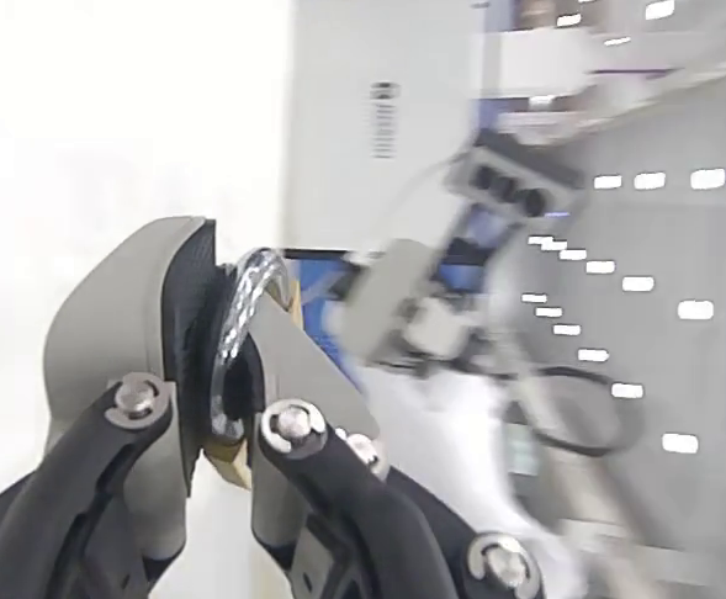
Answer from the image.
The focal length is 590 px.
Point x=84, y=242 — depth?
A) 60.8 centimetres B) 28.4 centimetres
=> B
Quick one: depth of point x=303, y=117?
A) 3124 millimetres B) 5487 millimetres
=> A
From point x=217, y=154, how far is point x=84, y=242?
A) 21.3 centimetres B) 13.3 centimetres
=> A
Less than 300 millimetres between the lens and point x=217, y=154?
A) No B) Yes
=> A
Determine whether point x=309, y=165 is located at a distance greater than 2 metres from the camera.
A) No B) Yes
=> B
